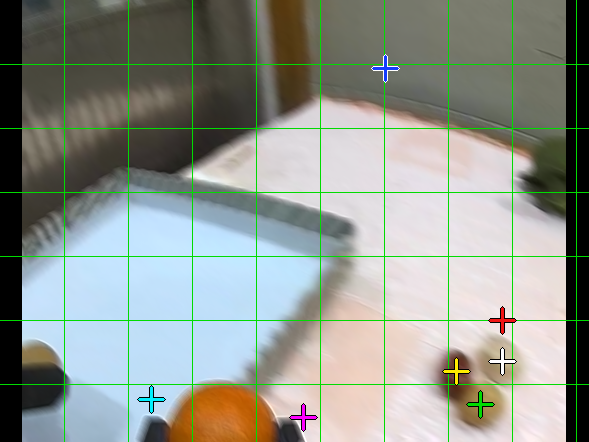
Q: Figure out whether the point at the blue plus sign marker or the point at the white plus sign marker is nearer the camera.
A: The point at the white plus sign marker
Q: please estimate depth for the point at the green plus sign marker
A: 176 mm
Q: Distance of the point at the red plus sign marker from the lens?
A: 249 mm
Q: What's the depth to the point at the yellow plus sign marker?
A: 198 mm
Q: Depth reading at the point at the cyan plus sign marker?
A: 191 mm
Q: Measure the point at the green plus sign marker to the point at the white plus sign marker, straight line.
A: 37 mm
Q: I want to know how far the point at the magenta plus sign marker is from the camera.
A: 187 mm
